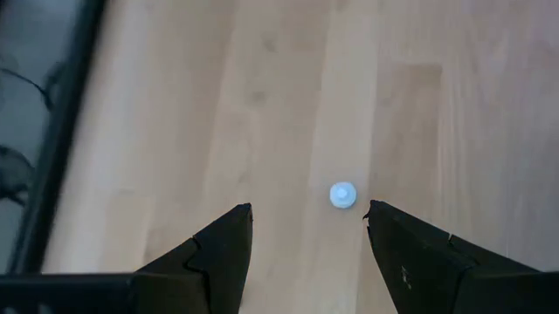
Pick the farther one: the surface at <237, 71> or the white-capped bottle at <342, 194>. the surface at <237, 71>
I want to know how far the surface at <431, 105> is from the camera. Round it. 0.22m
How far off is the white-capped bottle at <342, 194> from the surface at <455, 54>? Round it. 0.15m
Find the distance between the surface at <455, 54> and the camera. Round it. 0.22m
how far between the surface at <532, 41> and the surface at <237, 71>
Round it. 0.24m
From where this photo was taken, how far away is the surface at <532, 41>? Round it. 0.21m
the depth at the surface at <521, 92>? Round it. 0.21m
